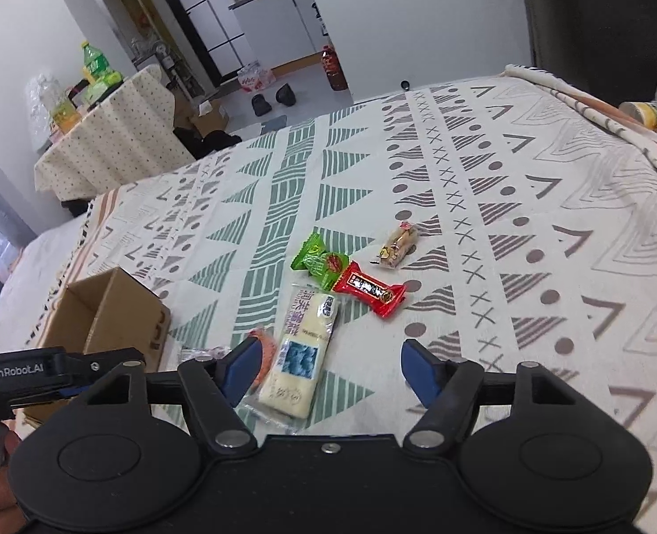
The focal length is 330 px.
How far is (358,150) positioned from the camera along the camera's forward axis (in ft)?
1.526

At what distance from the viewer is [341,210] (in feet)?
1.296

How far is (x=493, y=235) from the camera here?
0.963 ft

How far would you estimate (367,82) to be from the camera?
1391mm

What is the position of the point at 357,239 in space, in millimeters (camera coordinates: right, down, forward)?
(31, -30, 358)

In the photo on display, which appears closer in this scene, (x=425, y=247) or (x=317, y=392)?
(x=317, y=392)

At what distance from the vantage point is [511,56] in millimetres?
1133

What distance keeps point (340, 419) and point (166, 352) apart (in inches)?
9.05

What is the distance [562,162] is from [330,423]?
37.0 centimetres

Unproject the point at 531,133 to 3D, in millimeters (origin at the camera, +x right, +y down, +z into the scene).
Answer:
(267, -176, 350)

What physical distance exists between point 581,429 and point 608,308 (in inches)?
9.11

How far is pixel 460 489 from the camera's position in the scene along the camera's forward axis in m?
0.042

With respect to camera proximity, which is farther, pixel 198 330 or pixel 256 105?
pixel 256 105

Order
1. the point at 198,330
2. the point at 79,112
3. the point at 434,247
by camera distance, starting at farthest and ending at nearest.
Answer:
the point at 79,112
the point at 198,330
the point at 434,247

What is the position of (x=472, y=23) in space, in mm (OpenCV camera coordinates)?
(626, -1063, 1050)

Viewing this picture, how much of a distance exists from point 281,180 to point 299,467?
0.475m

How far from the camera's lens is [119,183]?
2.857ft

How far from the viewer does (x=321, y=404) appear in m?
0.250

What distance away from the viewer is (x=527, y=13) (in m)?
0.920

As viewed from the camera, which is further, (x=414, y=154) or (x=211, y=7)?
(x=211, y=7)

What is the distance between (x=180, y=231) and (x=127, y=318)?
25.1 cm

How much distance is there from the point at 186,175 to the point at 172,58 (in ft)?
9.405

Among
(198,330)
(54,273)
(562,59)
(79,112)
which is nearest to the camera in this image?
(198,330)
